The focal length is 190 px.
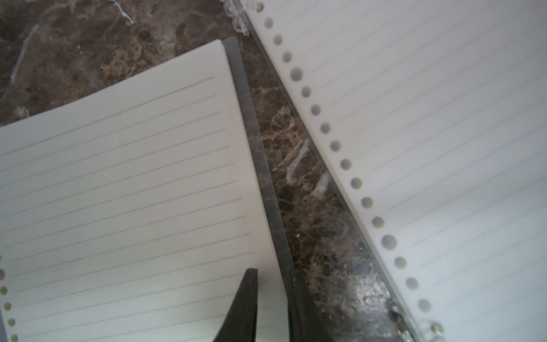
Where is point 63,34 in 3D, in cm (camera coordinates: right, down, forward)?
(-13.5, -8.3, 12.4)

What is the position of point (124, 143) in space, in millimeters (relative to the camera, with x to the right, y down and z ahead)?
(-88, -15, 115)

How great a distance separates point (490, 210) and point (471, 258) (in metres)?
0.021

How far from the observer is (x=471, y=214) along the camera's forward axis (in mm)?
83

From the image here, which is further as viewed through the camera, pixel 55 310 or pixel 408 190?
pixel 55 310

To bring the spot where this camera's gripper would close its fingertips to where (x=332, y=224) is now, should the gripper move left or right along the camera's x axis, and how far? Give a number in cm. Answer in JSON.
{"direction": "right", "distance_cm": 3.1}

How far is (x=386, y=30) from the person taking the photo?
90 mm

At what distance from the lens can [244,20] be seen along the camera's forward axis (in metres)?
0.103

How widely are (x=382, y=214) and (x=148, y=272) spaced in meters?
0.129

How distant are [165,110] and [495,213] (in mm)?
167

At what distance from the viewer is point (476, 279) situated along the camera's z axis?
3.22 inches

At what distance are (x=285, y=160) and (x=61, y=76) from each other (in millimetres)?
154

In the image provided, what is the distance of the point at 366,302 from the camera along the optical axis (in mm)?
95

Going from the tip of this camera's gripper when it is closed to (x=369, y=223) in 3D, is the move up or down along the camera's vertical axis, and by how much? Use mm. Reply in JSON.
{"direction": "up", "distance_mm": 28}

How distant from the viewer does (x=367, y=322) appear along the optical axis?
9.4 cm

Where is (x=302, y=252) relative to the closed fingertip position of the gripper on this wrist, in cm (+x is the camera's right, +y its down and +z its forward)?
(1.6, -1.1, 0.4)

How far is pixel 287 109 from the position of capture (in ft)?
0.335

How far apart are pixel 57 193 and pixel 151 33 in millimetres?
111

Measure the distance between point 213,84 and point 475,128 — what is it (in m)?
0.127

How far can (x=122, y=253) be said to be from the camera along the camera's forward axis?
11.3 cm

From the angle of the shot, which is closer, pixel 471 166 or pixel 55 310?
pixel 471 166

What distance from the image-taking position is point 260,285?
0.101m

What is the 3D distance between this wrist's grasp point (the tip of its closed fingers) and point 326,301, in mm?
31

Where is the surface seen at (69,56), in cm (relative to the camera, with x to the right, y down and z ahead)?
(-13.1, -6.9, 12.3)
